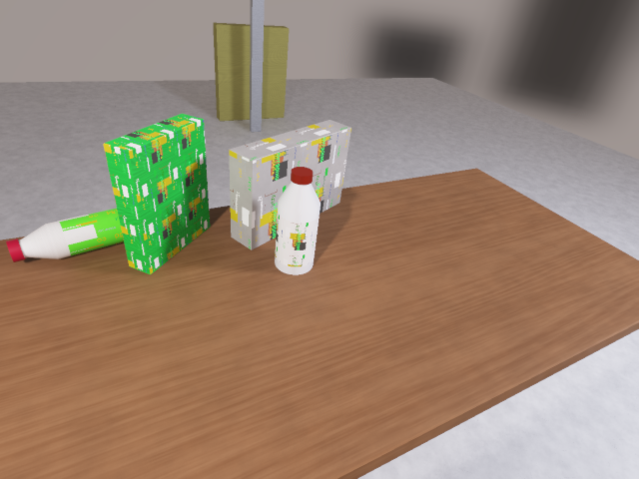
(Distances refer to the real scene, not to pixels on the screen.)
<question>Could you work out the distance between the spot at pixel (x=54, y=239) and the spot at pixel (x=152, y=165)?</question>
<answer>181 mm</answer>
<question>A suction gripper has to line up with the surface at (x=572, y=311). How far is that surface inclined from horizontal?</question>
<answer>0 degrees</answer>
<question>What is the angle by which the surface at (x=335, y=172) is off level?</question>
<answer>90 degrees</answer>
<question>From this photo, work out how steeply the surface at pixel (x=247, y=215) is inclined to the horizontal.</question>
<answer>90 degrees</answer>
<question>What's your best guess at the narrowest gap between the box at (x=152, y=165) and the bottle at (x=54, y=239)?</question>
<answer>24 mm</answer>
